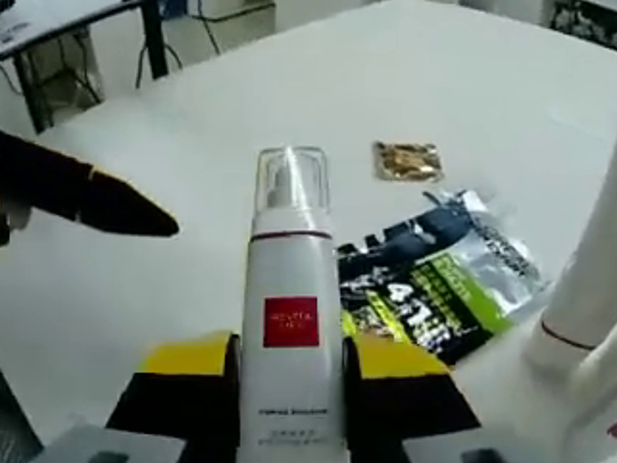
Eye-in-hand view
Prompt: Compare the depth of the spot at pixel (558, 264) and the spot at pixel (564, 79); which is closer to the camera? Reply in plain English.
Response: The spot at pixel (558, 264) is nearer the lens.

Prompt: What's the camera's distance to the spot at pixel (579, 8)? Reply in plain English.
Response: Close to 241.4cm.

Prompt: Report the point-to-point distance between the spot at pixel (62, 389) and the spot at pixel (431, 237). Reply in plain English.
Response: I get 27.7cm.

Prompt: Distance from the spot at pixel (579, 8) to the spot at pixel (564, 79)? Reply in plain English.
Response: Just about 298.2cm.

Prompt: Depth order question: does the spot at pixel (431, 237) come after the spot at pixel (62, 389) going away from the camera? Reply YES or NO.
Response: YES.

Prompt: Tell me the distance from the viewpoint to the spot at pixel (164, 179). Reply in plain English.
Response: The spot at pixel (164, 179) sits about 36.3cm away.

